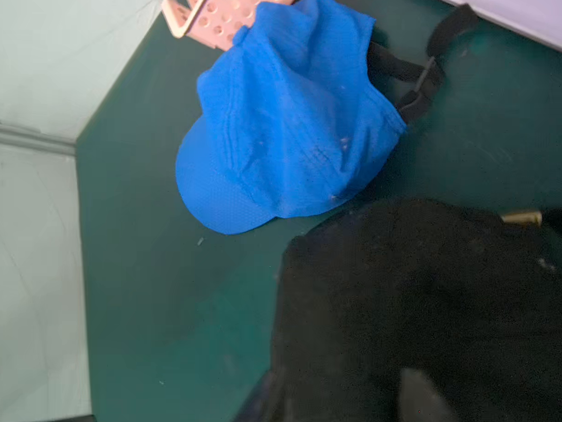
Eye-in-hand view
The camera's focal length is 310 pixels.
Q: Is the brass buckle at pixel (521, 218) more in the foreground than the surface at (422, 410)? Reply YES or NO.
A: NO
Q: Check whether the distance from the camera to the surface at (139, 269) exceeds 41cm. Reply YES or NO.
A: YES
